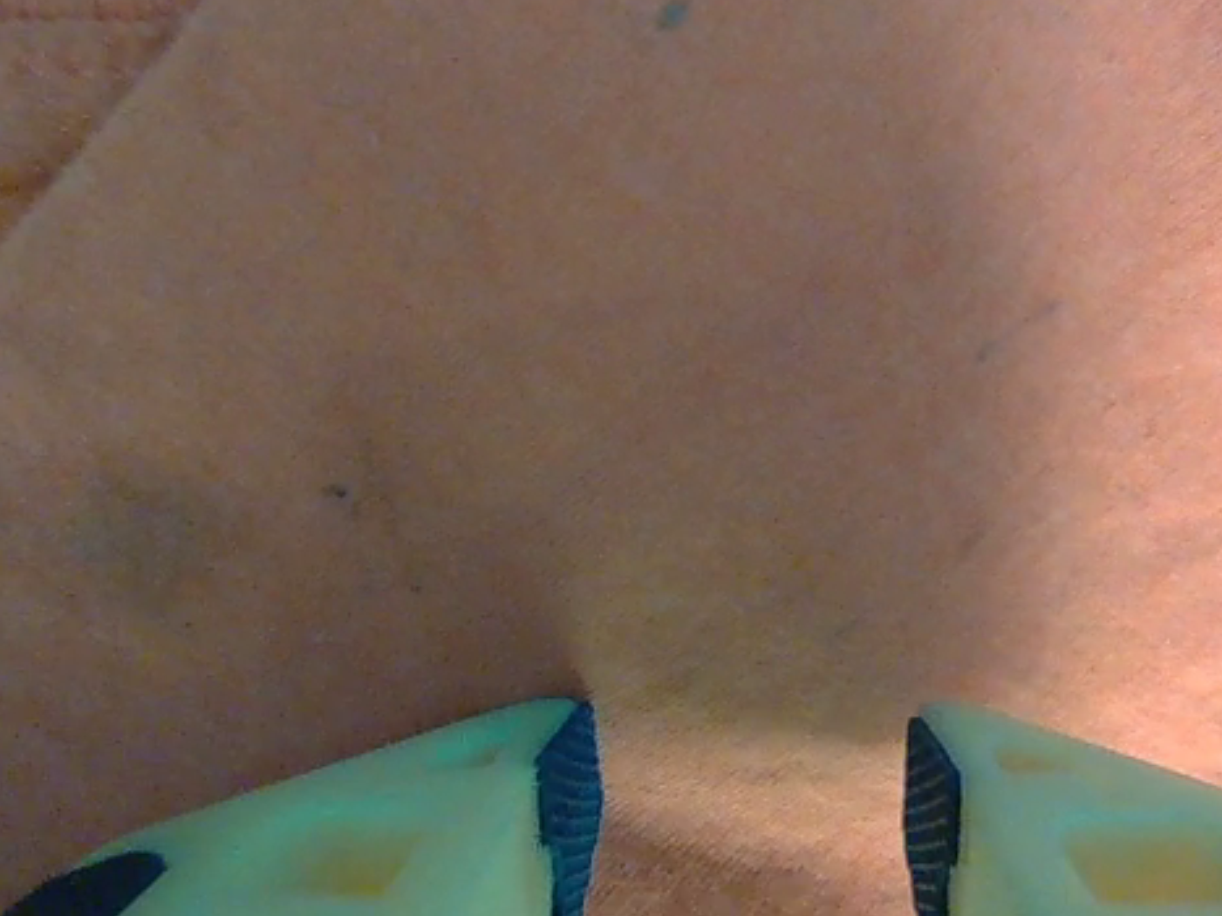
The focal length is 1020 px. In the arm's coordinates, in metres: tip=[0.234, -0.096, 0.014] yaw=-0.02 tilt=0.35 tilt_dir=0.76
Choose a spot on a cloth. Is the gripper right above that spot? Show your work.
Cloth: pixel (757, 252)
Going straight down, the gripper lands at: (728, 719)
Gap right in the image ≈ 0.002 m
Gap up in the image ≈ 0.045 m
Image right, in the arm's axes = (cos(yaw), sin(yaw)) = (cos(-0.02), sin(-0.02)) = (1.000, -0.020)
Image up, in the arm's axes = (-sin(yaw), cos(yaw)) = (0.020, 1.000)
Move = gap right × image right + gap up × image up = 0.002 × (1.000, -0.020) + 0.045 × (0.020, 1.000) = (0.003, 0.045) m
Target = tip + move = (0.234, -0.096) + (0.003, 0.045) = (0.237, -0.051) m
Distance to move = √(0.003² + 0.045²) = 0.045 m
Lined up (within 0.02 m)? 0.045 ≥ 0.02, so no
